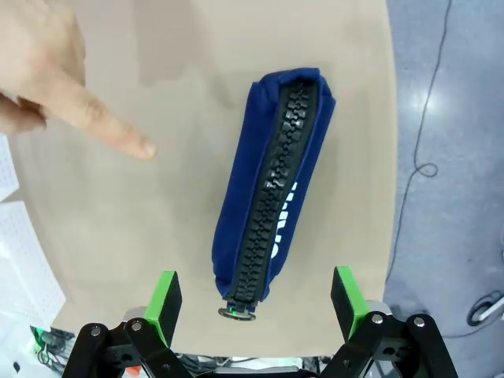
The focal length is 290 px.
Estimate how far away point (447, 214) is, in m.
1.182
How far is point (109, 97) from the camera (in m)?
0.271
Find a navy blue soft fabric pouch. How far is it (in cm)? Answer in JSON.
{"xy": [291, 104], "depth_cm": 18.1}
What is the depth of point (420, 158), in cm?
110.9
